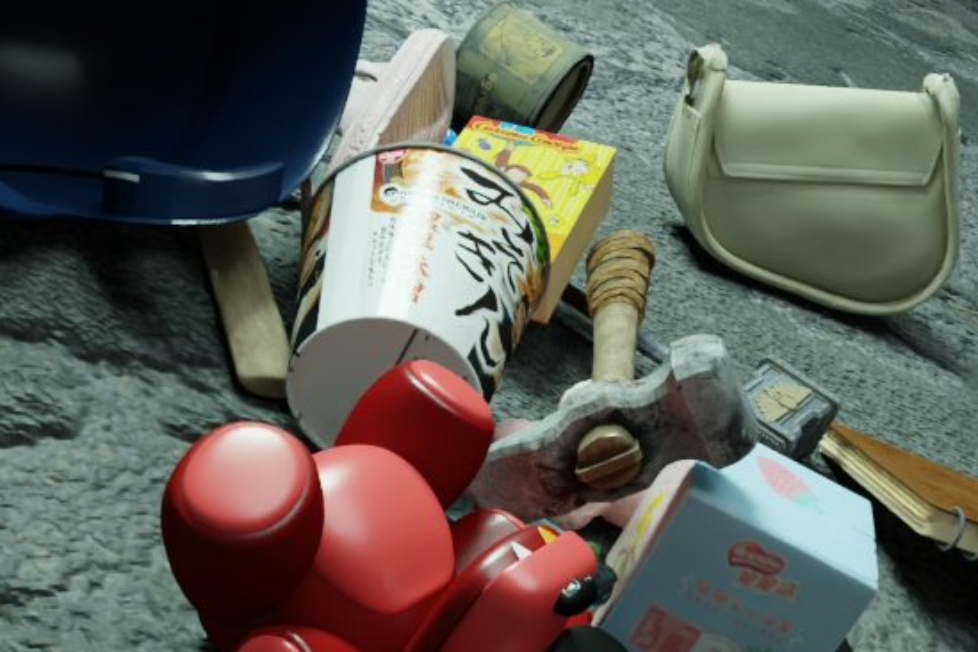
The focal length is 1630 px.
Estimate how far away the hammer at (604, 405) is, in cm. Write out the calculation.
Edges: (639, 231), (490, 508)
Real span across the line of sight ≈ 15.4 cm
Span in pixels = √((639 - 490)² + (508 - 231)²) = 315 px
Distance = focal length · real span / span in pixels = 1630 · 15.4 / 315 = 79.7 cm
